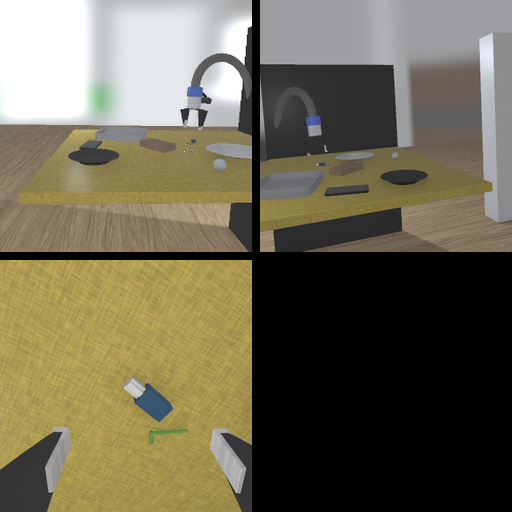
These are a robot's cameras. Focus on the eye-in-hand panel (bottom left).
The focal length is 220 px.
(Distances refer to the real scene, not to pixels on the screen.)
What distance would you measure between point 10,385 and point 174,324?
0.145 m

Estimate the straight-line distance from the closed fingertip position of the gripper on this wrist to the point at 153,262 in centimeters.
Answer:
12.3

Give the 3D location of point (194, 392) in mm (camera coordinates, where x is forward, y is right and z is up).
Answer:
(200, 61, -6)

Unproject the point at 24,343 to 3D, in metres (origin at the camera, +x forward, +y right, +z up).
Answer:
(0.177, -0.080, 0.033)

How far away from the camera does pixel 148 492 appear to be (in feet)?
0.799

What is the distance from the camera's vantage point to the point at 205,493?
0.814ft

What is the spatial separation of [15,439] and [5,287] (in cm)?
13.3

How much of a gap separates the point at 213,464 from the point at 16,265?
9.81 inches

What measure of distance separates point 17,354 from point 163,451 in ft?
0.525

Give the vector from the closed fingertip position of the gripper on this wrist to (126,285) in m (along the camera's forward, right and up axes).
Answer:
(0.026, -0.009, 0.106)

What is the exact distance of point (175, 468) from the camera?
0.232m

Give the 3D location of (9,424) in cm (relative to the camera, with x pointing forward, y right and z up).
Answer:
(20.4, -10.6, -3.5)

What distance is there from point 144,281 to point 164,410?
0.103 m

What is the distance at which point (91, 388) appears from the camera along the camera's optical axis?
194 millimetres

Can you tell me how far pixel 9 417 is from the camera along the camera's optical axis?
201 millimetres

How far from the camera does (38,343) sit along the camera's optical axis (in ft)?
0.582

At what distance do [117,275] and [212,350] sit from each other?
0.096 m

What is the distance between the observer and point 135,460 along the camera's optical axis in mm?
226

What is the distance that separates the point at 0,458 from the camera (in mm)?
218

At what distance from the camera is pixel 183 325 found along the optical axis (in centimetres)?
17.7
